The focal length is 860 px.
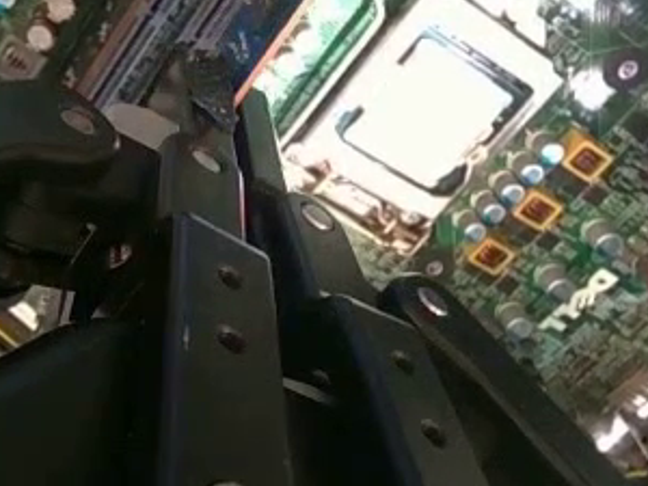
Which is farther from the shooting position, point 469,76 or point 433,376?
point 469,76

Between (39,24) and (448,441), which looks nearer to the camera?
(448,441)

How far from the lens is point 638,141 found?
0.247 m

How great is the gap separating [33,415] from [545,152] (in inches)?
7.38

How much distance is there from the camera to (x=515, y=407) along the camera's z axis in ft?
0.361

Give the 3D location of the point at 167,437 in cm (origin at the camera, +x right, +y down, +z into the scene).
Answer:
(-1.3, 1.5, 6.9)

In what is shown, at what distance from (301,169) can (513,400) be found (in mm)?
127

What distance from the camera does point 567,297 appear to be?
0.874ft

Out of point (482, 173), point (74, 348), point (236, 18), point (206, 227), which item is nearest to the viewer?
point (74, 348)

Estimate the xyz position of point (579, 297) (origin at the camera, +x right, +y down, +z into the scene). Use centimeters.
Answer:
(7.5, 1.5, 27.5)

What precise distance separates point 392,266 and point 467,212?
0.027 metres

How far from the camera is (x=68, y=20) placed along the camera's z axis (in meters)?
0.186

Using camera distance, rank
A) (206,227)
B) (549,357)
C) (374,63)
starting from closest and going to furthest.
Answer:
(206,227)
(374,63)
(549,357)

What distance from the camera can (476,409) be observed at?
11.0cm

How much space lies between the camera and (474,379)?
0.111 m

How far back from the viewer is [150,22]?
18.0cm

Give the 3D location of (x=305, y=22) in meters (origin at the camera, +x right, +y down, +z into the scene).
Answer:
(-0.004, -0.055, 0.210)

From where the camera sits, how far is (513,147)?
0.236 m

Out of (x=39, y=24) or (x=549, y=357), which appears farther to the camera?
(x=549, y=357)

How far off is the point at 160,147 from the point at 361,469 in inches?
2.36

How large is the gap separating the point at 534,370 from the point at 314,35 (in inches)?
5.35

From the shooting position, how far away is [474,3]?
8.33 inches
